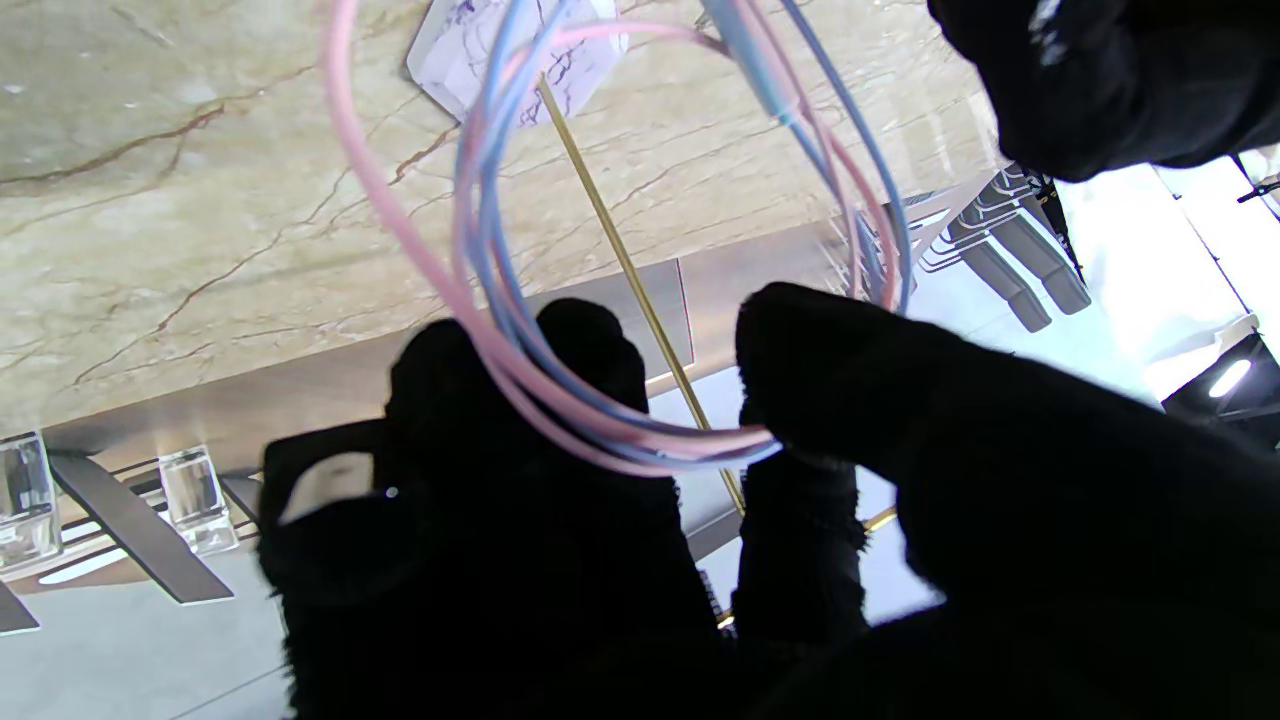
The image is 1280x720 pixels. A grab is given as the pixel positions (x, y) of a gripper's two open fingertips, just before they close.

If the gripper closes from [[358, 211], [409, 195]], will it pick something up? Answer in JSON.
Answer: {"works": true}

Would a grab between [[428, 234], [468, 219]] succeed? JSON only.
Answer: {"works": false, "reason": "misses"}

